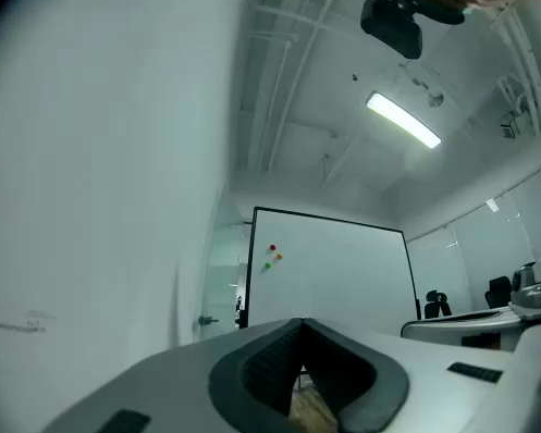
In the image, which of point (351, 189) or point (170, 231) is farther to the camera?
point (351, 189)

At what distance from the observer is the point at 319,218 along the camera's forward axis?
1.012m

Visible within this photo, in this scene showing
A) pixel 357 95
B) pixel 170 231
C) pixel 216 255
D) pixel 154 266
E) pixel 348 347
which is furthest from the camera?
pixel 357 95

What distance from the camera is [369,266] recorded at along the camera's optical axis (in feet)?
2.962

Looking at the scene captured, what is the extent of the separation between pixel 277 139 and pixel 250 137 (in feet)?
1.330

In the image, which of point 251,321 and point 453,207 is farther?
point 453,207

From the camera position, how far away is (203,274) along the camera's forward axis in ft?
4.206

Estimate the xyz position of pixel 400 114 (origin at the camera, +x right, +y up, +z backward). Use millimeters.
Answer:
(1289, 1141, -1294)

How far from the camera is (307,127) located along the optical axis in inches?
92.42

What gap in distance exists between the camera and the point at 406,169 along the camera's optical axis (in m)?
2.602

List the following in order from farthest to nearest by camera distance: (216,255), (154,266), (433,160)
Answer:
(433,160) > (216,255) > (154,266)

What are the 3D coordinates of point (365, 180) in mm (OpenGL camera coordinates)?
(1943, 821, -3082)

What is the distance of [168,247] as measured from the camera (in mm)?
761

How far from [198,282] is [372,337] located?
1441 millimetres

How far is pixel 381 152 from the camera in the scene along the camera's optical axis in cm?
247.2

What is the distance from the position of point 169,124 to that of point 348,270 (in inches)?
46.02

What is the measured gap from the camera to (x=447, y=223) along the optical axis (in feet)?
6.594

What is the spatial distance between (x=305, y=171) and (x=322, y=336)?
127.95 inches

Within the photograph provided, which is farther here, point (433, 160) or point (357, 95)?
point (433, 160)

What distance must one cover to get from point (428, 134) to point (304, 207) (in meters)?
2.115

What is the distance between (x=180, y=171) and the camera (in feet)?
2.724

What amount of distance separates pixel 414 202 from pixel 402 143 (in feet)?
4.786

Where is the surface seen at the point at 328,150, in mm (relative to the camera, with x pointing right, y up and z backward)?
(946, 1153, -2643)
